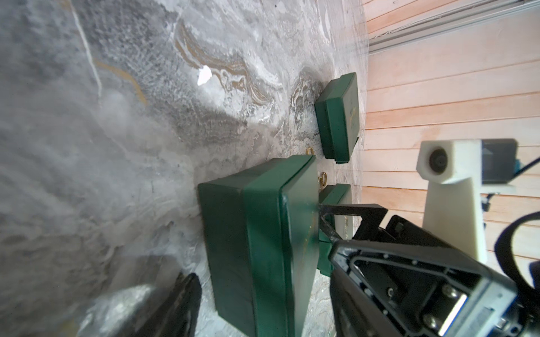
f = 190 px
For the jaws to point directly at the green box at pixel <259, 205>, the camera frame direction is up.
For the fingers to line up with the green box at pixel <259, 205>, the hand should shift 0.2 cm left.
